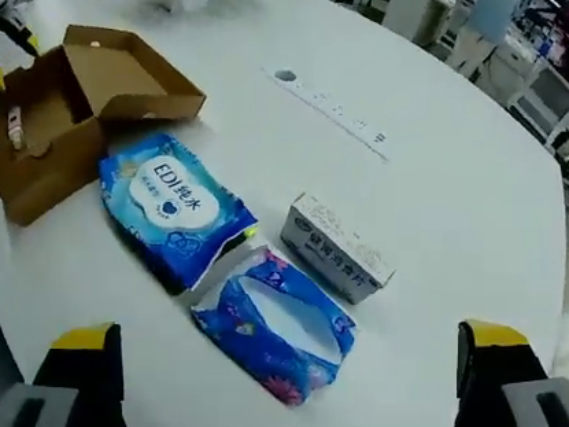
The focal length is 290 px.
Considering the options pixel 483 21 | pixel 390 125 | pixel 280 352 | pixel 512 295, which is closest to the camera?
pixel 280 352

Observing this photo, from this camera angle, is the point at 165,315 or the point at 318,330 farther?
the point at 165,315

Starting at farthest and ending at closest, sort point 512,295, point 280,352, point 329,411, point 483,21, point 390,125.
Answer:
point 483,21
point 390,125
point 512,295
point 329,411
point 280,352

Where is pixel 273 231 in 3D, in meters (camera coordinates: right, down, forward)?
(-0.013, 0.020, 0.331)

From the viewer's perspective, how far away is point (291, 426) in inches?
8.73

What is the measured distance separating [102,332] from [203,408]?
7.33 inches

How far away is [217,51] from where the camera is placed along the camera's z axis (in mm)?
525

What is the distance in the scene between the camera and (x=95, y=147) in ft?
0.947

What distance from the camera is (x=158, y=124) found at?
389mm

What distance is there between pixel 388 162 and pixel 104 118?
0.401m

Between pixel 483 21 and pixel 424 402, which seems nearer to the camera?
pixel 424 402

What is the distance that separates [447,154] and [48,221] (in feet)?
2.119

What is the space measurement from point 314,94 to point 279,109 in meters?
0.088

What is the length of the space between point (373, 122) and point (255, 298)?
377 mm

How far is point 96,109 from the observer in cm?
27.0

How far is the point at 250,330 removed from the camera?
0.722 feet

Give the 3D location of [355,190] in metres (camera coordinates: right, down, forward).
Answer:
(0.097, -0.031, 0.383)

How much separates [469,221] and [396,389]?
0.284 m

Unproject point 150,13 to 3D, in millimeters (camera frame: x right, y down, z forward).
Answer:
(-394, -573, 621)

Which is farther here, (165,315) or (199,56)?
(199,56)

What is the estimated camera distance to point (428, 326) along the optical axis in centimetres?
29.6

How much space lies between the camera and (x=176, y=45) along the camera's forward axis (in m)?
0.522

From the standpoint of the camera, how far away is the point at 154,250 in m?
0.245
